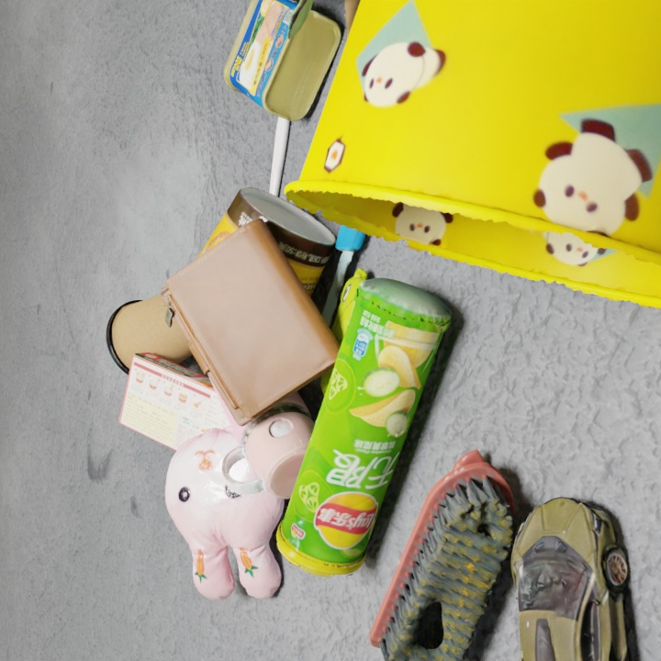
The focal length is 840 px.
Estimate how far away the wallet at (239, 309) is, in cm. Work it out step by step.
Edge pixels: (207, 249), (295, 391)
True span across the line of sight ≈ 13.1 cm
Span in pixels = sqrt((295 - 207)^2 + (391 - 249)^2) = 167 px
Depth = focal length * true span / span in pixels = 840 * 13.1 / 167 = 65.9 cm
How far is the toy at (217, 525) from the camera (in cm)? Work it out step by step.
Edge pixels: (206, 431), (265, 599)
True span across the line of sight ≈ 16.2 cm
Span in pixels = sqrt((265 - 206)^2 + (599 - 431)^2) = 178 px
Depth = focal length * true span / span in pixels = 840 * 16.2 / 178 = 76.4 cm
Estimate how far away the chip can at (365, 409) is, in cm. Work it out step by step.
Edge pixels: (410, 284), (314, 573)
True span across the line of sight ≈ 22.5 cm
Span in pixels = sqrt((410 - 314)^2 + (573 - 284)^2) = 305 px
Depth = focal length * true span / span in pixels = 840 * 22.5 / 305 = 62.0 cm
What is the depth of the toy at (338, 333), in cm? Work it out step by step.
Edge pixels: (366, 271), (321, 389)
True span across the line of sight ≈ 10.2 cm
Span in pixels = sqrt((366 - 321)^2 + (389 - 271)^2) = 126 px
Depth = focal length * true span / span in pixels = 840 * 10.2 / 126 = 68.0 cm
